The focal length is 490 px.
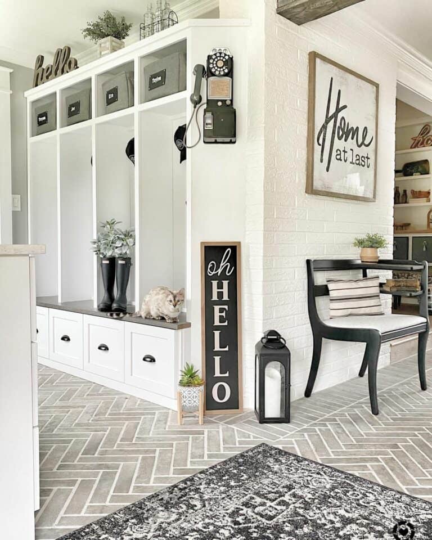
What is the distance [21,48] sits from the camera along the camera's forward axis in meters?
4.83

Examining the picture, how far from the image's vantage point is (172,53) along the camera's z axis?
344 cm

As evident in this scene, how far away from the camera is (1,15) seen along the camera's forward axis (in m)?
4.23

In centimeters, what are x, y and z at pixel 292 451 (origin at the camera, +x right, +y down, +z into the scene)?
(39, 92, 249)

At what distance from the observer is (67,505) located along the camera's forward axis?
1983 millimetres

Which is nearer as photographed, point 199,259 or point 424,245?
point 199,259

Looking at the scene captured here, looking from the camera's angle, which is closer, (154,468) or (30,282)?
(30,282)

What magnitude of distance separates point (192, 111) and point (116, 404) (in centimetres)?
198

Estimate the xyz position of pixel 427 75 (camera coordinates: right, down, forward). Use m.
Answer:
(2.13, -1.97, 4.94)

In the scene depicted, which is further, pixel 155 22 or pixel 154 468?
pixel 155 22

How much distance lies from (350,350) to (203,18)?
304 cm

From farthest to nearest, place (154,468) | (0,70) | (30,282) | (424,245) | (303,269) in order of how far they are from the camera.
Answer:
1. (424,245)
2. (0,70)
3. (303,269)
4. (154,468)
5. (30,282)

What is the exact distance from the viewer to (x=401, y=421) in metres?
2.97

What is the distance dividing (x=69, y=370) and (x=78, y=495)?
2006 millimetres

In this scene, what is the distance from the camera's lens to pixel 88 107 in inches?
160

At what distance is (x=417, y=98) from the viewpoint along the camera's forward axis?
200 inches

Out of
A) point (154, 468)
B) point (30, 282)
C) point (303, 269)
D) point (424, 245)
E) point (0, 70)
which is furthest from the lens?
point (424, 245)

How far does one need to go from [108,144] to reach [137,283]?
49.8 inches

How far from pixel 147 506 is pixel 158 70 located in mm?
2754

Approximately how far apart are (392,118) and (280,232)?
189cm

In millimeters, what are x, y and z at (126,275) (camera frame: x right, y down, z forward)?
(-697, 42, 3826)

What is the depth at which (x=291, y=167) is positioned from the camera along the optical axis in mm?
3307

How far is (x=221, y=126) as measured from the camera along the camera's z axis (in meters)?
3.07
